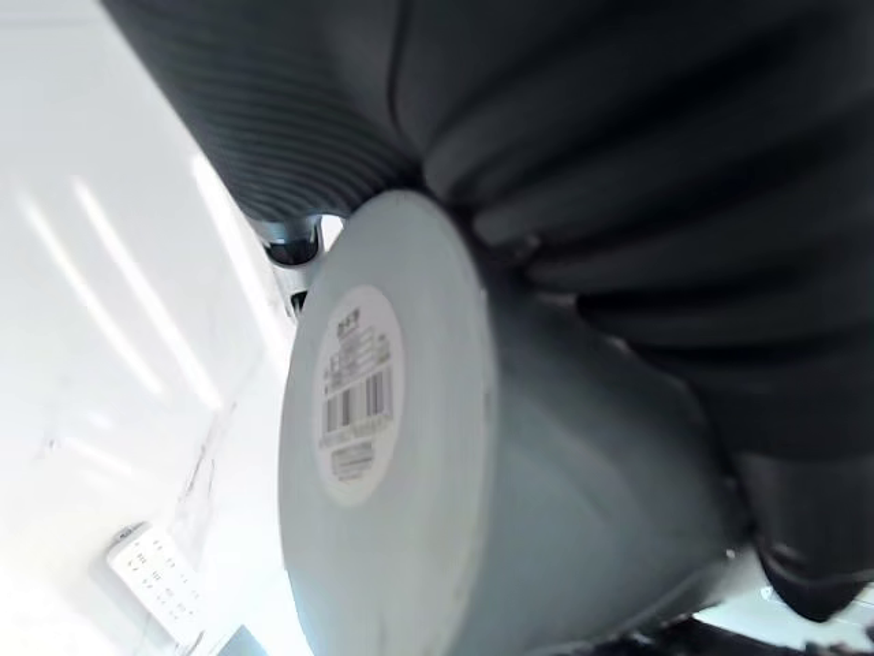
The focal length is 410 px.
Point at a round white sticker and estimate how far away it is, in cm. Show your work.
Location: (359, 365)
Opposite edges: (358, 287), (358, 503)
Size in the image = 503 - 287 = 216 px
True size ≈ 4.4 cm
Distance = focal length × true size / size in the image = 410 × 4.4 / 216 = 8.4 cm
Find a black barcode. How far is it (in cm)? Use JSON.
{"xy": [365, 399], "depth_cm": 8.3}
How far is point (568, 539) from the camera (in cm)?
6.6
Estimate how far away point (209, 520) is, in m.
0.664
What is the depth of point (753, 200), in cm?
4.9
